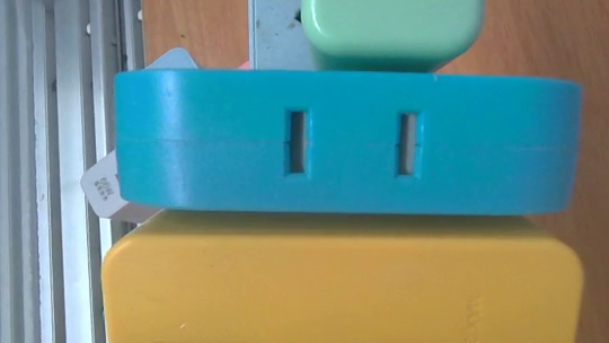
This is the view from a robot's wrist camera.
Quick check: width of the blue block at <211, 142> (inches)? roughly 0.6 in
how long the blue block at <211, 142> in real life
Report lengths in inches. roughly 2.2 in
